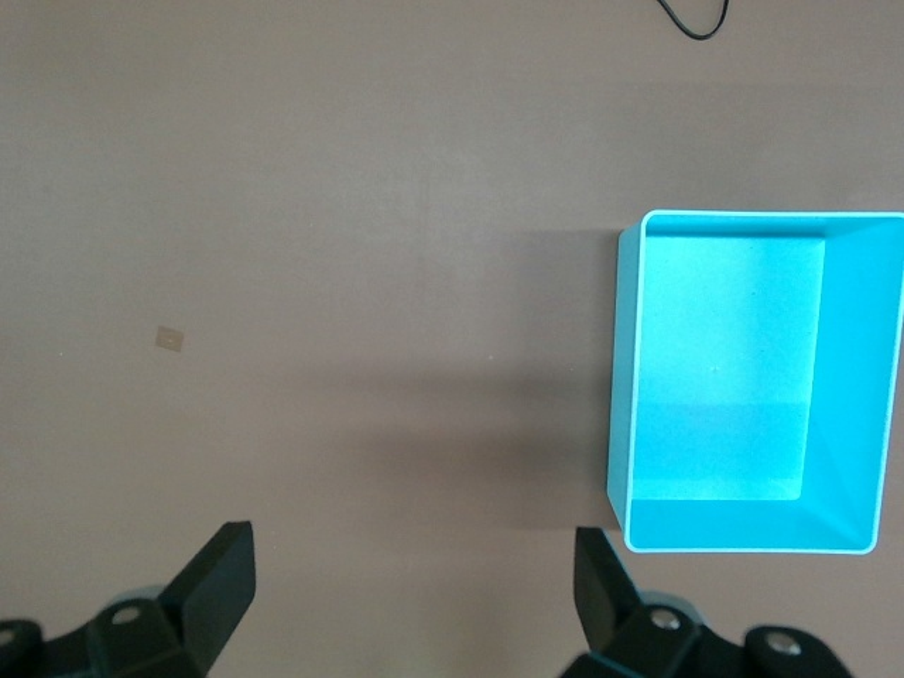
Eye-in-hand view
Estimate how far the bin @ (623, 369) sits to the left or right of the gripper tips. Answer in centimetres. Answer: right by 18.2cm
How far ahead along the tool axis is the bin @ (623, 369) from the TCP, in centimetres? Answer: 38.2cm
